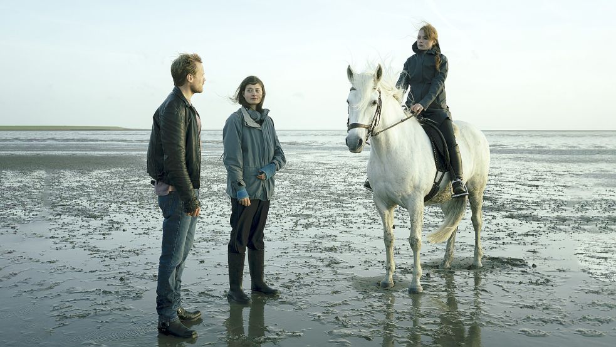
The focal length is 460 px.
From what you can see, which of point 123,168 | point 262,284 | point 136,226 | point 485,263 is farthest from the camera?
point 123,168

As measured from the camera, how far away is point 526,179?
1670cm

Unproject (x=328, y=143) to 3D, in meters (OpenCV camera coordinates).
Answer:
(2.35, -3.42, 52.84)

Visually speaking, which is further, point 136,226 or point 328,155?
point 328,155

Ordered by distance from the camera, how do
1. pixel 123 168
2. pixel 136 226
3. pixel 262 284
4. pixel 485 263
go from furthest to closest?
pixel 123 168, pixel 136 226, pixel 485 263, pixel 262 284

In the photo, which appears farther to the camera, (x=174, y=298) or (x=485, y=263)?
(x=485, y=263)

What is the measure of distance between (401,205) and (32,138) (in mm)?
61205

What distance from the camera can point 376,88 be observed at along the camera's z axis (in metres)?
5.13

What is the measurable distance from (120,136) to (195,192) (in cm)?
7854

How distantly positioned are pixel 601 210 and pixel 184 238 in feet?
32.5

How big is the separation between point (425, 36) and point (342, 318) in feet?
11.7

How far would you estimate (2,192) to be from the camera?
519 inches

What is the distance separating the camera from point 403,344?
3988 mm

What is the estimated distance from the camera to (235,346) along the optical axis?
3.95 meters

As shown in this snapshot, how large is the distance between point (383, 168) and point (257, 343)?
8.31ft

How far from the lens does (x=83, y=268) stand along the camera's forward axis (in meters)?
6.07

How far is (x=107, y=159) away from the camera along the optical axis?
26.5m

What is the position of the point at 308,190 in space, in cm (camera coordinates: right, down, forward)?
(2, 50, 1384)

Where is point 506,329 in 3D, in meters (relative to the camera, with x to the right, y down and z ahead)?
(1.82, 1.43, 4.28)

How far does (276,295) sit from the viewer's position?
5.24 metres

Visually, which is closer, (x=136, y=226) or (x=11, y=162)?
(x=136, y=226)

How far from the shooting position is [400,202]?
5.61m

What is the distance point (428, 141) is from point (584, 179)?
541 inches
